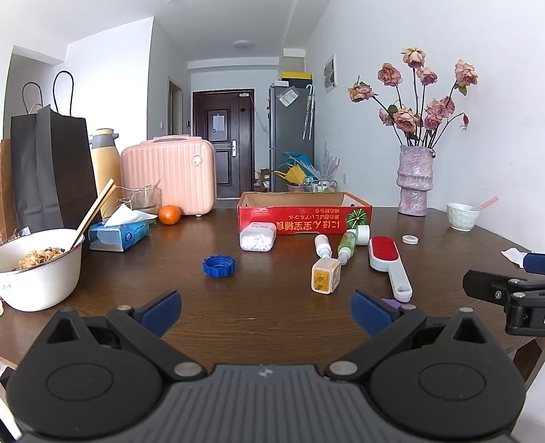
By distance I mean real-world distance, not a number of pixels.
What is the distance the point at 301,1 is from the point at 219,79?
8.965ft

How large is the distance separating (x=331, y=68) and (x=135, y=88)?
2.141m

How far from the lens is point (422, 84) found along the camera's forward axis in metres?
0.622

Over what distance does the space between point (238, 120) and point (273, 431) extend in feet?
16.742

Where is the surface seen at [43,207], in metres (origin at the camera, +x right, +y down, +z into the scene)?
(-0.439, -0.030, 0.372)

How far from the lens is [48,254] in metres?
0.316

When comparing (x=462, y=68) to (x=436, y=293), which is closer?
(x=436, y=293)

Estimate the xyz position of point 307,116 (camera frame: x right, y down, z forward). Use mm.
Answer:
(450, -1330, 3167)

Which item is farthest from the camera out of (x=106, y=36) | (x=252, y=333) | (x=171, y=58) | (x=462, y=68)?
(x=171, y=58)

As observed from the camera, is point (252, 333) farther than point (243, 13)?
No

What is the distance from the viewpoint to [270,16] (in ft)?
8.524

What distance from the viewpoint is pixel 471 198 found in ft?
2.495

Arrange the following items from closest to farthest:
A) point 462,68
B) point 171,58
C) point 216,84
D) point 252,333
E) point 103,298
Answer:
point 252,333, point 103,298, point 462,68, point 171,58, point 216,84

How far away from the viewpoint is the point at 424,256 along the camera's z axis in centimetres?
48.7

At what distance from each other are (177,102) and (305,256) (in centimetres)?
430.8

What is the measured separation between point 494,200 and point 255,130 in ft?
15.181

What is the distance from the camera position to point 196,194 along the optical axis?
2.540 feet

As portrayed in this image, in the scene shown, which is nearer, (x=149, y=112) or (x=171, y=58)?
(x=149, y=112)

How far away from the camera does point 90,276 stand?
1.293 feet

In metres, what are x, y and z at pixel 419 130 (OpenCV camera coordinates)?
(0.496, -0.308, 0.762)

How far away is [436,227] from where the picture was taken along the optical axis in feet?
2.242

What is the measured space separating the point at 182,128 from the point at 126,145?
1647mm

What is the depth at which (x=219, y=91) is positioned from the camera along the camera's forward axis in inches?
178.09
